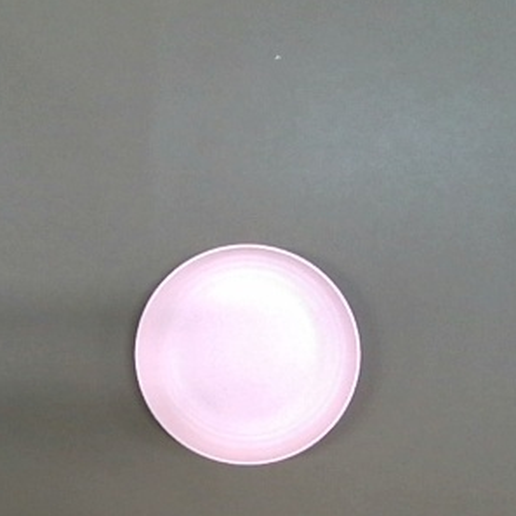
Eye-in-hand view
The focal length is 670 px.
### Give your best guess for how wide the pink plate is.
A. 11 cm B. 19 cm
B

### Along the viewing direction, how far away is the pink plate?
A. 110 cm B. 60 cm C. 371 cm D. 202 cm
B

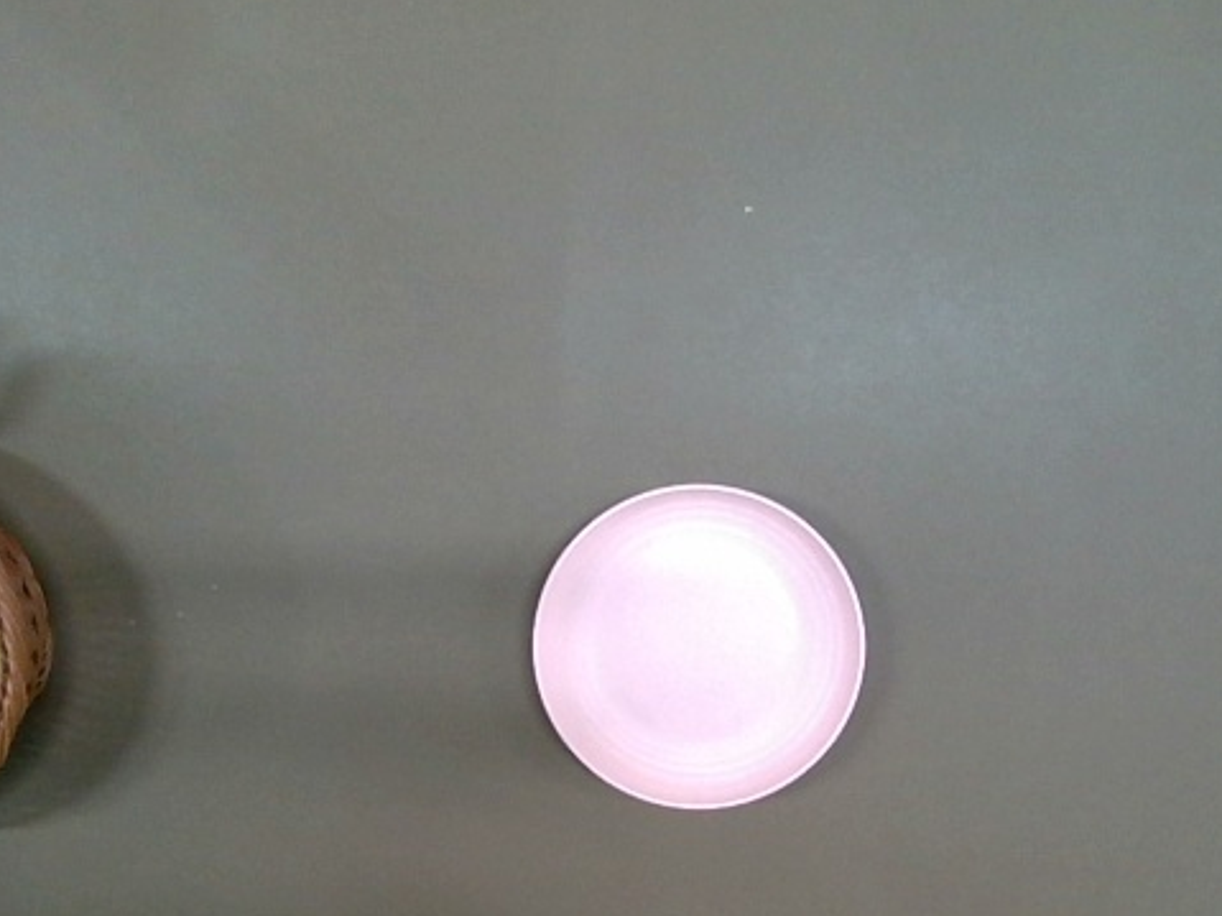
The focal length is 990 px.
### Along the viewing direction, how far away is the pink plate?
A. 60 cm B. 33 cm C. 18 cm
A

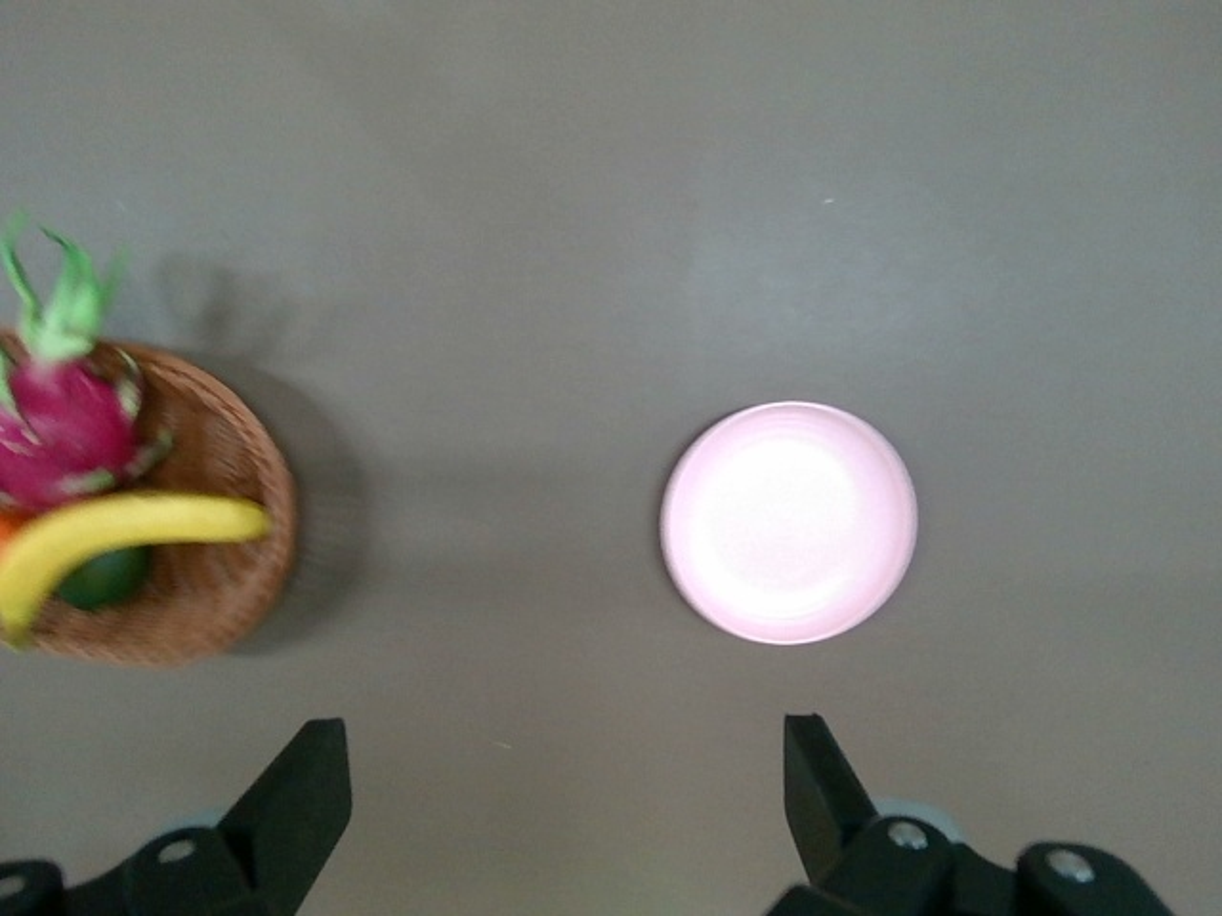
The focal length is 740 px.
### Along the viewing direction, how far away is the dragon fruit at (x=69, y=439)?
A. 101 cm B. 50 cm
B

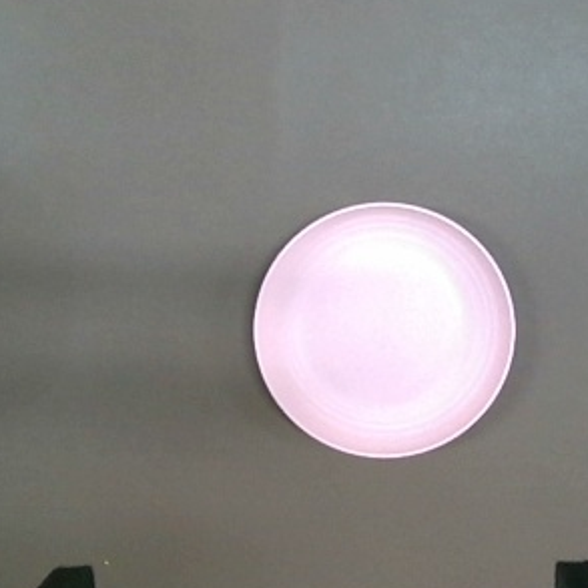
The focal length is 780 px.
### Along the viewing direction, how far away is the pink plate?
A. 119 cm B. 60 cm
B

